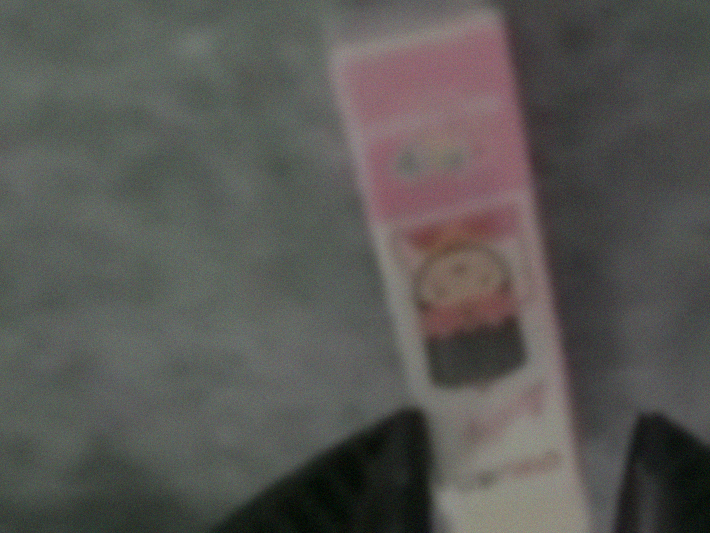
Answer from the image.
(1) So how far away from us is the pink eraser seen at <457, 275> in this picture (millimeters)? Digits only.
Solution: 115
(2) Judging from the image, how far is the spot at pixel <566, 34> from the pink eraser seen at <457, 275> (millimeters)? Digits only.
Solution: 28
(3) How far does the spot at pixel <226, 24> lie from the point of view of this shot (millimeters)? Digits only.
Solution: 125
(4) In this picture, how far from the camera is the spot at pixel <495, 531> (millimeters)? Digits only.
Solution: 129
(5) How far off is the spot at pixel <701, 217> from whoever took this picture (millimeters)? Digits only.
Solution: 123
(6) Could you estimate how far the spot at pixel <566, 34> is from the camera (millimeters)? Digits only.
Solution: 118
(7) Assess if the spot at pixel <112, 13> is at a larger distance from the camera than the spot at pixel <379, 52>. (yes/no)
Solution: Yes
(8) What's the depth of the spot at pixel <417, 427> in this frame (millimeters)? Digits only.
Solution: 124
